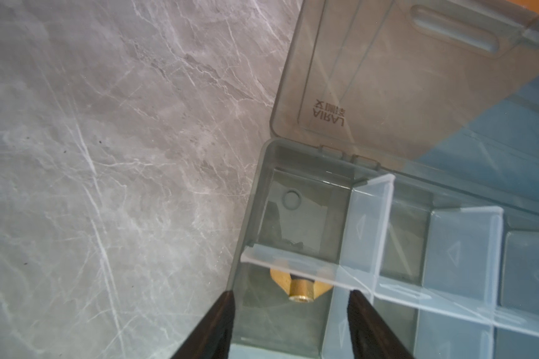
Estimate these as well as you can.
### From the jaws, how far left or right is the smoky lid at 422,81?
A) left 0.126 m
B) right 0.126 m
B) right 0.126 m

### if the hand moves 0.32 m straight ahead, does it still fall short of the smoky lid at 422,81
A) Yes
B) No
B) No

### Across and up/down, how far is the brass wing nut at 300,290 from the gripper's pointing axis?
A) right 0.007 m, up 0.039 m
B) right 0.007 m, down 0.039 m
B) right 0.007 m, down 0.039 m

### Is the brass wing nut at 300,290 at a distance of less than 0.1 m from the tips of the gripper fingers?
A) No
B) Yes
B) Yes

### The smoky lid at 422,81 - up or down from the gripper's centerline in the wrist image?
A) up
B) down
A) up

